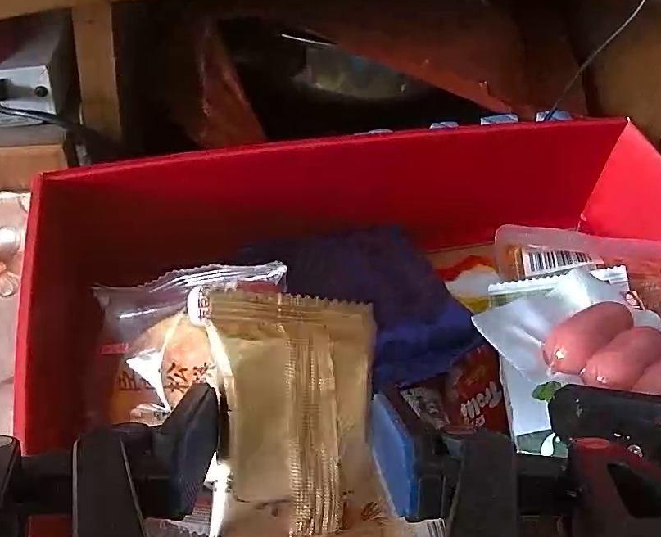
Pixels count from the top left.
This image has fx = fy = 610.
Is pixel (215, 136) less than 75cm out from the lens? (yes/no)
Yes
